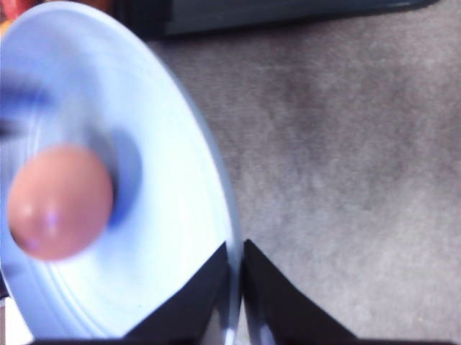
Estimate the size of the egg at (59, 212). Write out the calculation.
Physical size ≈ 5.9 cm
Edge pixels: (59, 145), (59, 259)
Apparent size = 259 − 145 = 114 px
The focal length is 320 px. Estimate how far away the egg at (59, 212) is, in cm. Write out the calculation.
Distance from the camera = focal length × physical size ÷ apparent size = 320 × 5.9 ÷ 114 = 16.6 cm
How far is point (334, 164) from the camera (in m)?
0.18
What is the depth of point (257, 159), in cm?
21.2
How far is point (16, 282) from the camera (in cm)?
20.6
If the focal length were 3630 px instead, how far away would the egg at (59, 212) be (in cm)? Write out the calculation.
Distance from the camera = focal length × physical size ÷ apparent size = 3630 × 5.9 ÷ 114 = 187.9 cm
